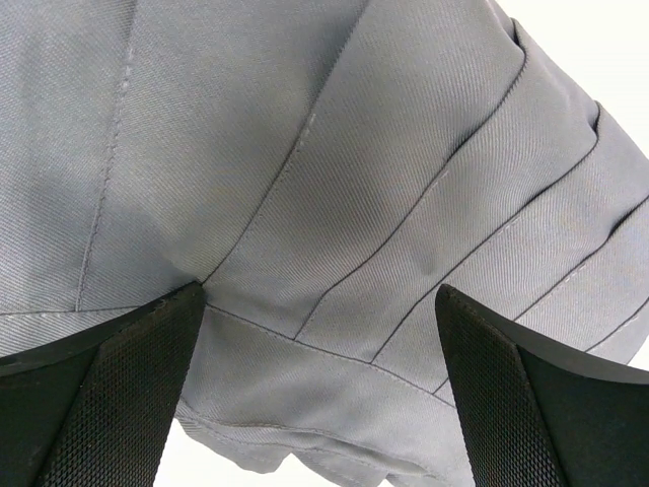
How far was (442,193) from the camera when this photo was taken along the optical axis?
151 mm

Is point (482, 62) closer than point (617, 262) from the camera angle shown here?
Yes

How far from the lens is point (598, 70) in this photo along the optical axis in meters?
0.152

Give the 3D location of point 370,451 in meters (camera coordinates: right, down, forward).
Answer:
(0.020, 0.115, 0.216)

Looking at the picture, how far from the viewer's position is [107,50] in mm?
107

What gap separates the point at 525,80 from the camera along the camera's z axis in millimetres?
138

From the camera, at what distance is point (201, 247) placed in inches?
5.49

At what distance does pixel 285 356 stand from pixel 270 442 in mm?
52

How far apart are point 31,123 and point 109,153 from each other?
0.020m

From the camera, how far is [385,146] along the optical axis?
0.137 meters

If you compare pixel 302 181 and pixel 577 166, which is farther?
pixel 577 166

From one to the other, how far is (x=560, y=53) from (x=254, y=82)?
0.366ft

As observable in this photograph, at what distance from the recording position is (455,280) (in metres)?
0.172

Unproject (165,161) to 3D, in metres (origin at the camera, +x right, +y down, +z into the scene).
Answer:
(-0.053, -0.025, 0.124)

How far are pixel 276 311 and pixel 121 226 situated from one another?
0.064 metres

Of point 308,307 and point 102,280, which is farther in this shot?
point 308,307

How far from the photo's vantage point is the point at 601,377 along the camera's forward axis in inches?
2.51

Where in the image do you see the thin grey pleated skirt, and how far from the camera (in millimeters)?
(385, 202), 146 millimeters
